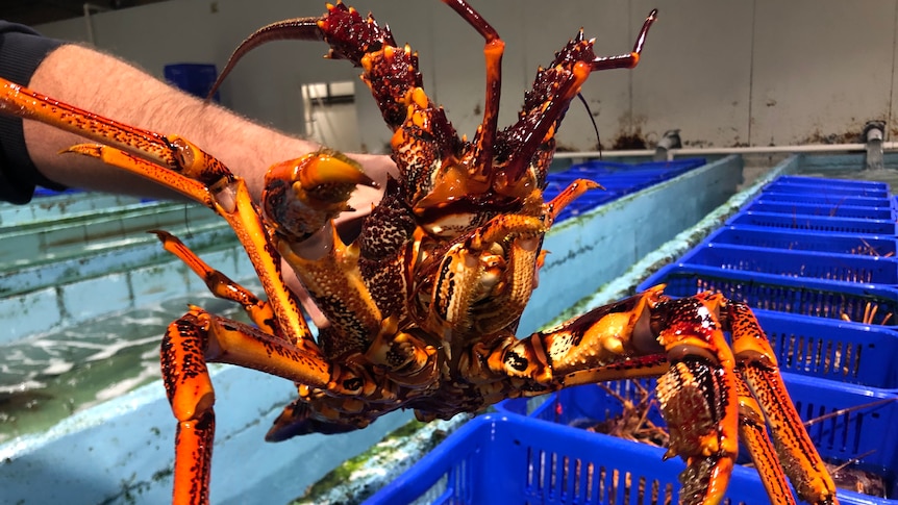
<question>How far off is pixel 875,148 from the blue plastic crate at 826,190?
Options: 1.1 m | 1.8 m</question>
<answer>1.8 m</answer>
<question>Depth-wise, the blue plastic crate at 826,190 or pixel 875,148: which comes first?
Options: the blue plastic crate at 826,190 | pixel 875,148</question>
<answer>the blue plastic crate at 826,190</answer>
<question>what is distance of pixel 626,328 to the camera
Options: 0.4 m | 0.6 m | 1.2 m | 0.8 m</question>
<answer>0.8 m</answer>
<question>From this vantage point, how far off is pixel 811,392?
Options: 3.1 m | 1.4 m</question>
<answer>1.4 m</answer>
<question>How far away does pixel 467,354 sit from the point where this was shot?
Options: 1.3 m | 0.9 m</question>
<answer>0.9 m</answer>
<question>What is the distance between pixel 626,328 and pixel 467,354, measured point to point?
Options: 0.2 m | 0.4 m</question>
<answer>0.2 m</answer>
